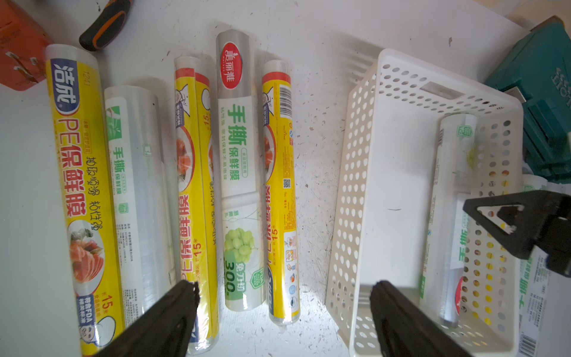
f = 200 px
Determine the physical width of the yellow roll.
1.4 inches

